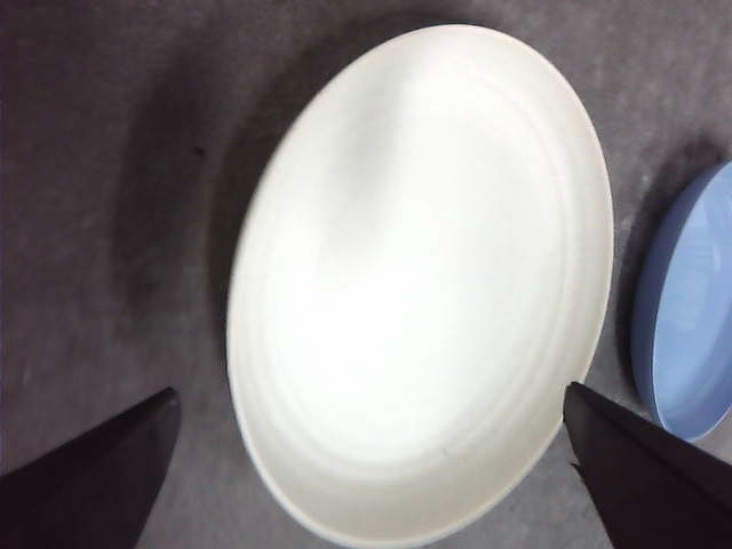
- you're the gripper. is the white plate at <420, 283> less than 5 centimeters from your fingertips?
A. Yes
B. No
- B.
- If the gripper moves 10 centimeters in the direction it points, is it still short of the blue plate at <682, 315>, or not?
A. Yes
B. No
- A.
- Compute the lateral displacement of the blue plate at <682, 315> from the center of the fingertips.
A. right by 22 centimeters
B. left by 22 centimeters
- A.
